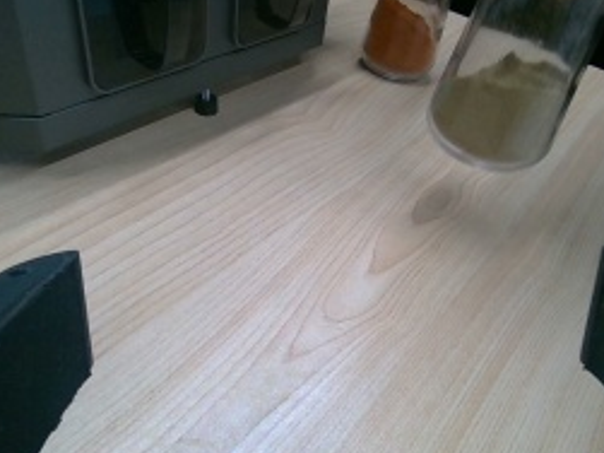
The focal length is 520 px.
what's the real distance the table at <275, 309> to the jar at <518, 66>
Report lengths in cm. Approx. 18.0 centimetres.
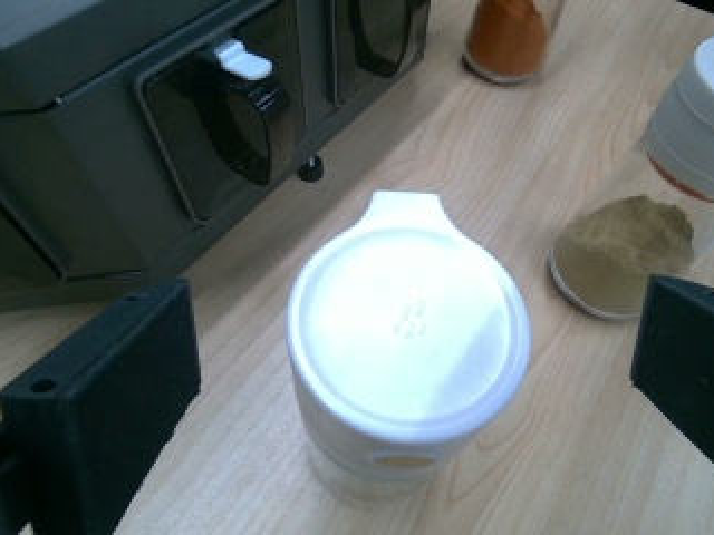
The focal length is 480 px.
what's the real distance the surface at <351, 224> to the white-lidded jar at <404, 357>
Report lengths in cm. Approx. 21.4 centimetres.
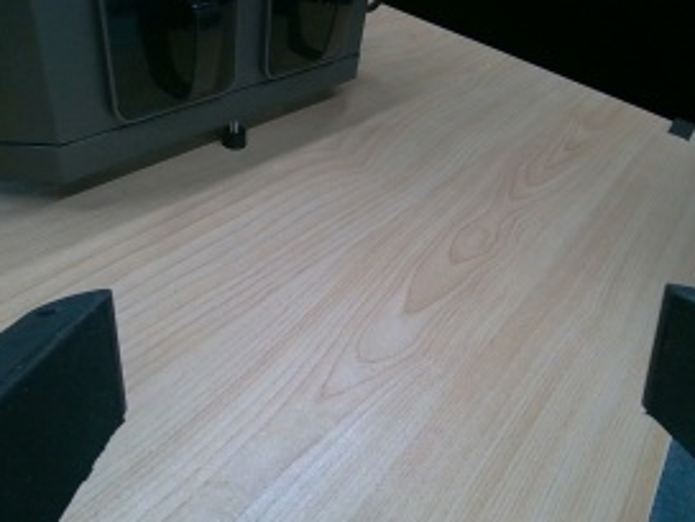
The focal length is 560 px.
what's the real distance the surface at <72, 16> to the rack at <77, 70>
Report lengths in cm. Approx. 2.7 centimetres.
